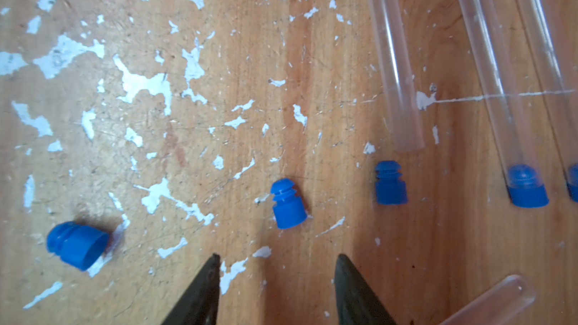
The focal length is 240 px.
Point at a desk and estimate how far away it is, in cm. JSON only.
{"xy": [313, 34], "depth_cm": 13.6}
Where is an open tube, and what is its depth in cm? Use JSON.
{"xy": [390, 44], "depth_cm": 14.2}
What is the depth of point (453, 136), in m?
0.147
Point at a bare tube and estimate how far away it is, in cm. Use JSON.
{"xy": [473, 312], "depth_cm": 14.8}
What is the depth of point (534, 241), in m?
0.154
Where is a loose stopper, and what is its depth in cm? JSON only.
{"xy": [287, 203], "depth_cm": 12.3}
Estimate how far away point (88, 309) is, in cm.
12.0
